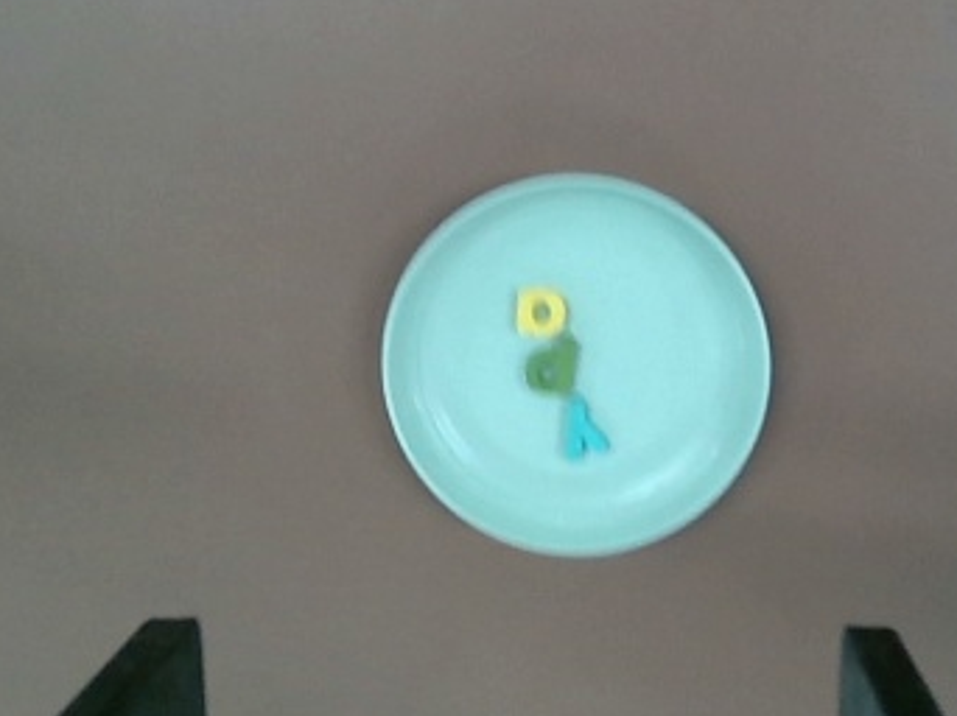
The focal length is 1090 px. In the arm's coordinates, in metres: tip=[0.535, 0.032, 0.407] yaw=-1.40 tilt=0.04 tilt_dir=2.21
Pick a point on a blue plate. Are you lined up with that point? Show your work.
Blue plate: at (575, 328)
Going straight down, the gripper lands at: (600, 267)
Gap right in the image ~ -0.015 m
Gap up in the image ~ -0.033 m
Image right, in the arm's axes = (cos(yaw), sin(yaw)) = (cos(-1.40), sin(-1.40)) = (0.170, -0.985)
Image up, in the arm's axes = (-sin(yaw), cos(yaw)) = (0.985, 0.170)
Move = gap right * image right + gap up * image up = -0.015 * (0.170, -0.985) + (-0.033) * (0.985, 0.170) = (-0.035, 0.009) m
Goal = tip + move = (0.535, 0.032) + (-0.035, 0.009) = (0.500, 0.041) m
Distance to move = sqrt((-0.035)**2 + 0.009**2) = 0.036 m
Lined up (within 0.02 m)? 0.036 >= 0.02, so no
